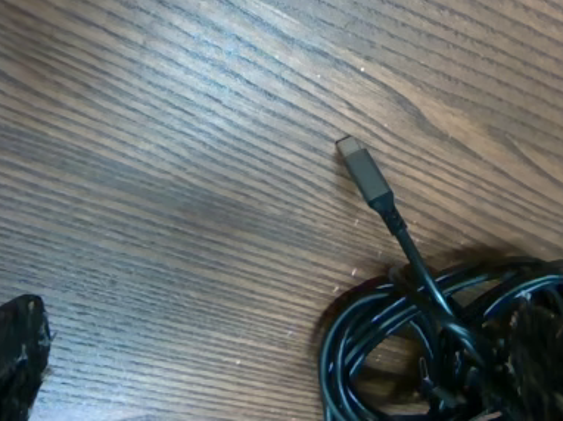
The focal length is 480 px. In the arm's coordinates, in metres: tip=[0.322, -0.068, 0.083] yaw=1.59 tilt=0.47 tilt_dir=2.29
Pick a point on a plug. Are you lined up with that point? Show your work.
Plug: pixel (357, 167)
Where the gripper would land: (196, 209)
Gap right in the picture ~ 0.066 m
Gap up in the picture ~ 0.014 m
Picture right, in the arm's axes = (cos(yaw), sin(yaw)) = (cos(1.59), sin(1.59)) = (-0.019, 1.000)
Picture up, in the arm's axes = (-sin(yaw), cos(yaw)) = (-1.000, -0.019)
Move = gap right * picture right + gap up * picture up = 0.066 * (-0.019, 1.000) + 0.014 * (-1.000, -0.019) = (-0.015, 0.066) m
New position = tip + move = (0.322, -0.068) + (-0.015, 0.066) = (0.307, -0.002) m
Length of the move = sqrt((-0.015)**2 + 0.066**2) = 0.068 m
Lined up (within 0.02 m)? 0.068 >= 0.02, so no
